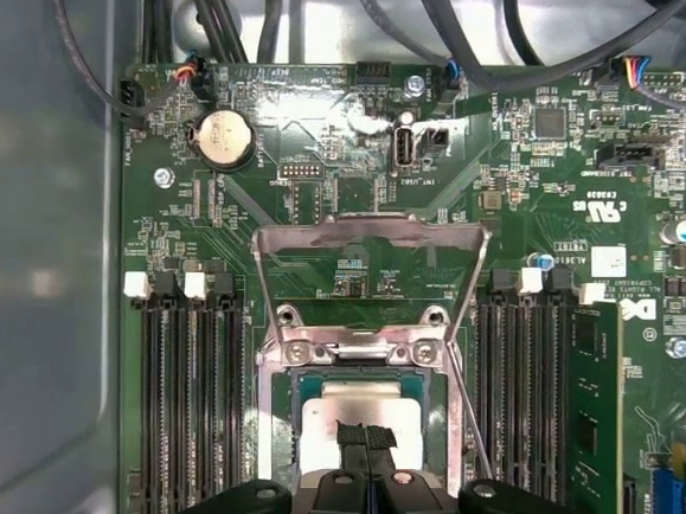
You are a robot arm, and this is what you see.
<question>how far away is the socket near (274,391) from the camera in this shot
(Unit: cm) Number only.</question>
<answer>17.4</answer>
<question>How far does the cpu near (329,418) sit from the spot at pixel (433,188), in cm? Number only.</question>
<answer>9.3</answer>
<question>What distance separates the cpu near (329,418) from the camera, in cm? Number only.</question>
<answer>16.7</answer>
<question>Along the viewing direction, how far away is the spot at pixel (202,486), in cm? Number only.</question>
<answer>17.2</answer>
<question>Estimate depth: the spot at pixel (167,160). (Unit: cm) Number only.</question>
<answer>17.8</answer>
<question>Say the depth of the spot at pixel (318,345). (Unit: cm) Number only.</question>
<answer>17.2</answer>
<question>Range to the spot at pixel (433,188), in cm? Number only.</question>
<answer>18.0</answer>
